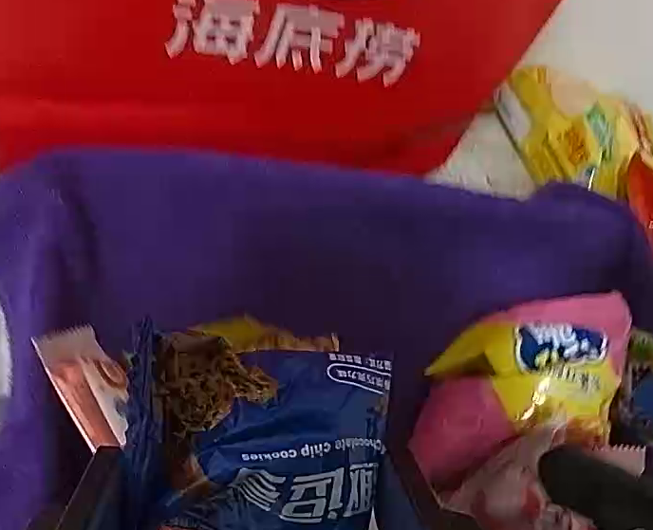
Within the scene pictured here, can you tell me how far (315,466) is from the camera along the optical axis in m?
0.103

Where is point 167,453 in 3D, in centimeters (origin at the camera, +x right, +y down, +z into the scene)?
(-2.9, 3.5, 10.2)

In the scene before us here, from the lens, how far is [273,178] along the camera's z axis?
0.237 m

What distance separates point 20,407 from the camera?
14.5 centimetres

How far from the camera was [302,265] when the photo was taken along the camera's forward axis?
0.804 feet

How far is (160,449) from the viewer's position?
0.333 feet

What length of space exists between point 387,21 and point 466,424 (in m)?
0.150

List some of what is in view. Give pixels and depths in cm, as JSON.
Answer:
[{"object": "blue cookie packet", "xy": [273, 451], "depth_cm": 10.1}]

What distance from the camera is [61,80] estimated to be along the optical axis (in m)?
0.191

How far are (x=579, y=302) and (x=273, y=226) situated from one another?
13.2 cm

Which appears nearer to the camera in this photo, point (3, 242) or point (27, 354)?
point (27, 354)

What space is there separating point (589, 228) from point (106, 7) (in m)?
0.273

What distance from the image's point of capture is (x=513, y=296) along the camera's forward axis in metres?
0.290

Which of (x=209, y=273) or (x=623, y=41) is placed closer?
(x=209, y=273)

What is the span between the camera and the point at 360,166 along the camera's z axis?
0.278 metres

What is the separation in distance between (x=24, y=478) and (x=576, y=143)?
356 millimetres

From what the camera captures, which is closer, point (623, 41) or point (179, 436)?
point (179, 436)

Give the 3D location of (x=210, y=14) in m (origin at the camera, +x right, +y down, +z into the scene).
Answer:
(-0.038, -0.088, 0.187)
